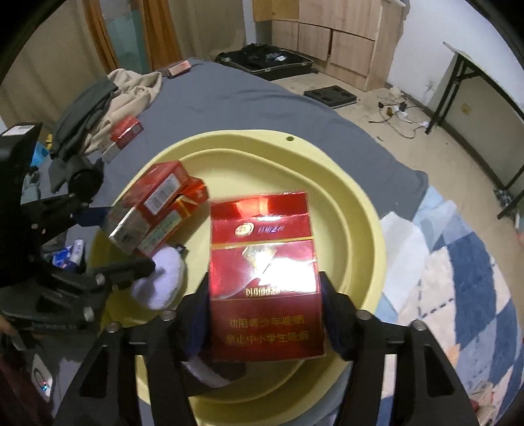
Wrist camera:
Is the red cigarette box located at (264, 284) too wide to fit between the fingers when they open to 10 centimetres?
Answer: no
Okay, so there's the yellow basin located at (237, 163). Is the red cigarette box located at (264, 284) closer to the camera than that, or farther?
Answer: closer
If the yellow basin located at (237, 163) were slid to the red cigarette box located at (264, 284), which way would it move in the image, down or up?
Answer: down
